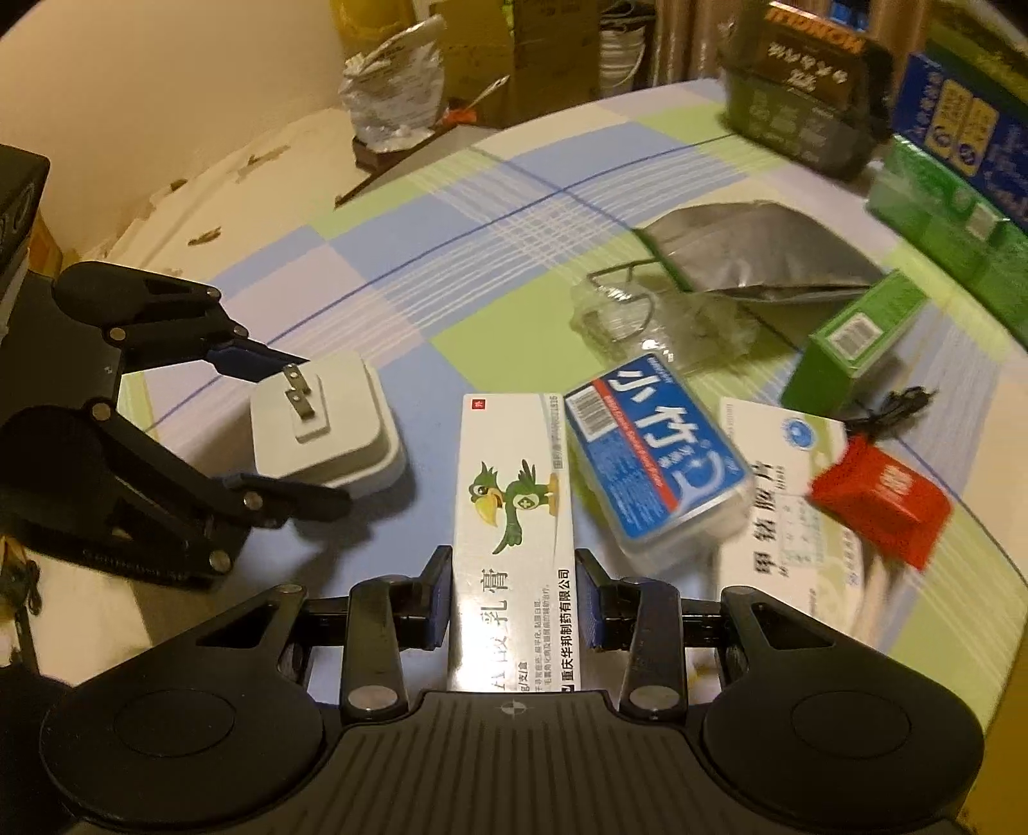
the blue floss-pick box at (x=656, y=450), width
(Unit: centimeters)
I'd estimate 5.3 cm.
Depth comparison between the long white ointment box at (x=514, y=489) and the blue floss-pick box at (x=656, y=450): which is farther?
The blue floss-pick box is further away.
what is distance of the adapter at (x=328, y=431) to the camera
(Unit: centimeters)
The camera is 18.1 cm from the adapter at (x=328, y=431).
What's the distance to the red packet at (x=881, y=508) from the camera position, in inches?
I'd estimate 6.0 in.
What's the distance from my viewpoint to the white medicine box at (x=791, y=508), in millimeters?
The depth is 177 mm.
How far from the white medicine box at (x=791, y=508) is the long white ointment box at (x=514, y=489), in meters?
~0.121 m
